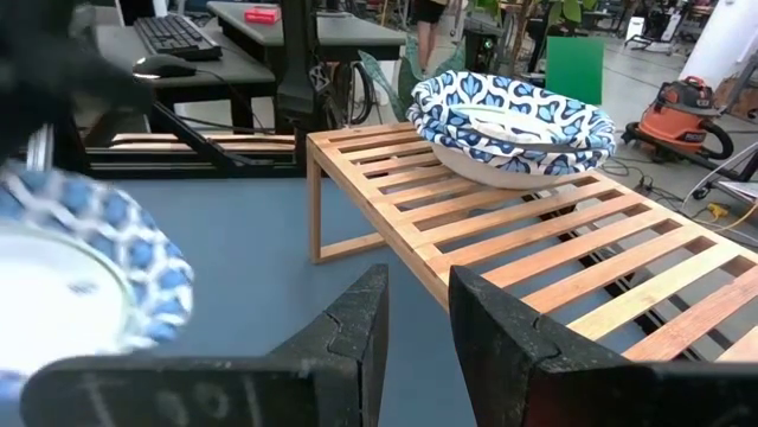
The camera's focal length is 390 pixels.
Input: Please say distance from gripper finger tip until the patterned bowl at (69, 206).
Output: The patterned bowl at (69, 206) sits 281 millimetres from the gripper's fingertips.
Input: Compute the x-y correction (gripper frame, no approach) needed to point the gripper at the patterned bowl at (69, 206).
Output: To center the patterned bowl at (69, 206) on the tool axis, the gripper moves 230 millimetres to the left and 33 millimetres down.
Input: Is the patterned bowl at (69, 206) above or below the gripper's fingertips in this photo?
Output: The patterned bowl at (69, 206) appears above the gripper's fingertips in the photo.
